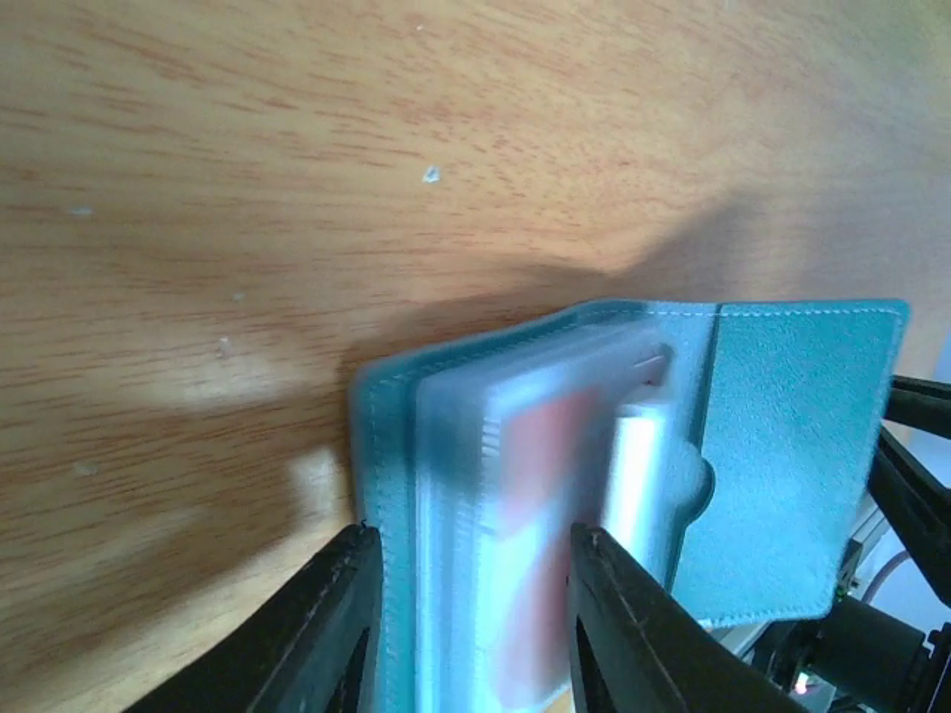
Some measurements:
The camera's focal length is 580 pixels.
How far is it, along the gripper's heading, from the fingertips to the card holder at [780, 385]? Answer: In the gripper's forward direction, the gap from the tips to the card holder at [780, 385] measures 5.0 centimetres.
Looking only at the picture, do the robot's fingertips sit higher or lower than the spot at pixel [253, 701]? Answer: In the picture, the robot's fingertips appear higher than the spot at pixel [253, 701].
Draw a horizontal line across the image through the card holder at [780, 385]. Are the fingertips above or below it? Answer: In the image, the fingertips are below the card holder at [780, 385].
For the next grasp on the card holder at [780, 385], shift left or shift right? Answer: With respect to the fingers, the card holder at [780, 385] is located on the right.
